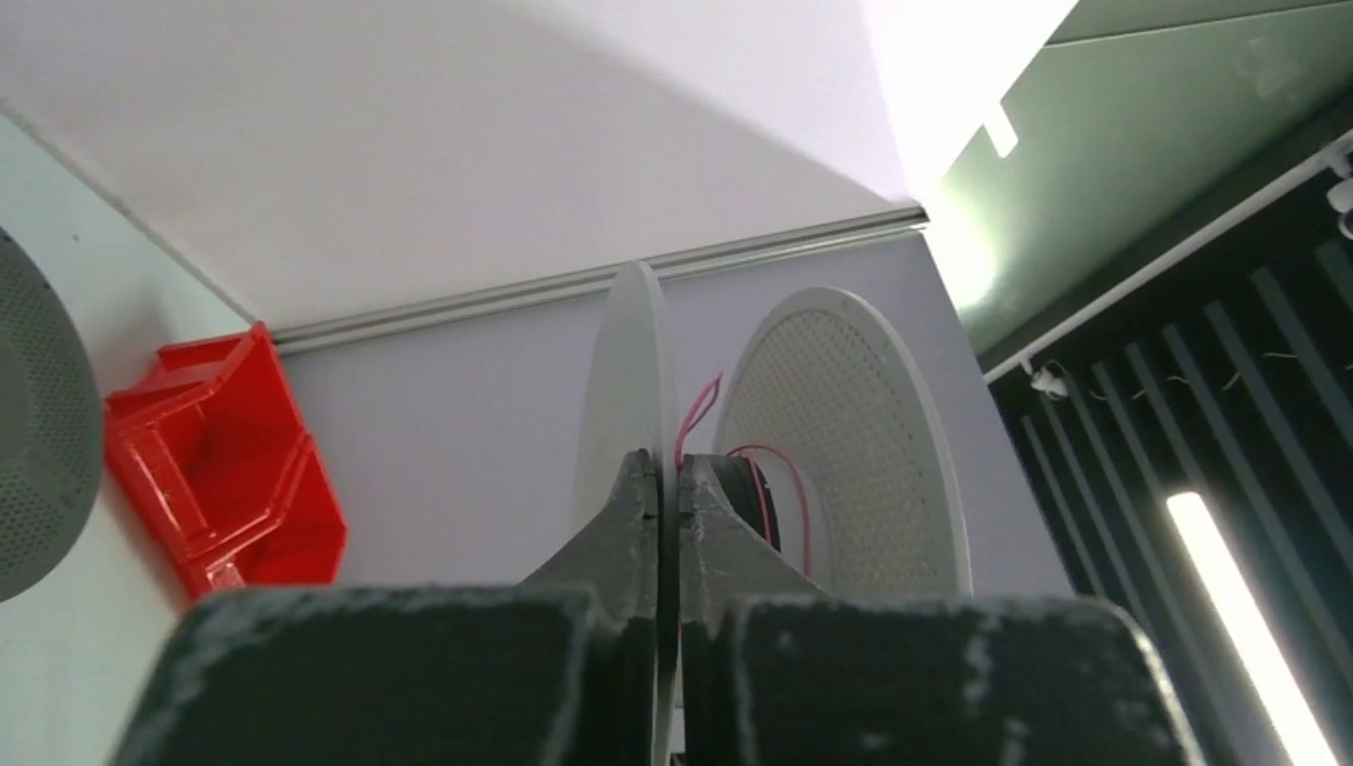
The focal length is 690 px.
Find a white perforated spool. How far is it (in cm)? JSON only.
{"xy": [828, 394], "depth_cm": 19.6}
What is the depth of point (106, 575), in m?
0.457
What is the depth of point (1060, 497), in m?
2.535
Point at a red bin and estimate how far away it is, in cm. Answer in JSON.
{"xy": [209, 446], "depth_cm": 61.8}
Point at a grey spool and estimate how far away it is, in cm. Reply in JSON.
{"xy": [48, 394], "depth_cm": 35.3}
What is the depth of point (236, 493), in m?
0.564
